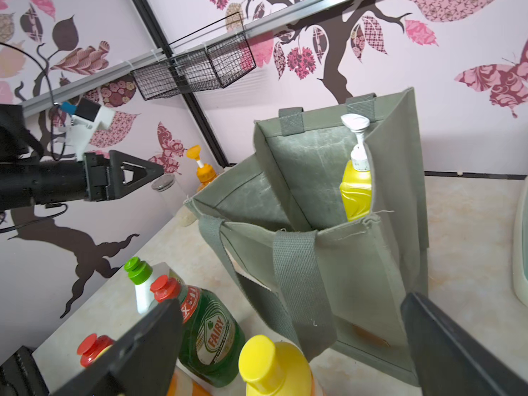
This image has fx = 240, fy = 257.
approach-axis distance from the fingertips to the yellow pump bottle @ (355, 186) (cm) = 22.0
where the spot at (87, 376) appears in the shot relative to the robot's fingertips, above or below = below
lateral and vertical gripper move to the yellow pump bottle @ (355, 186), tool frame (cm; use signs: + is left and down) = (-8.2, 7.1)
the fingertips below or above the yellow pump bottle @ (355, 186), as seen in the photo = below
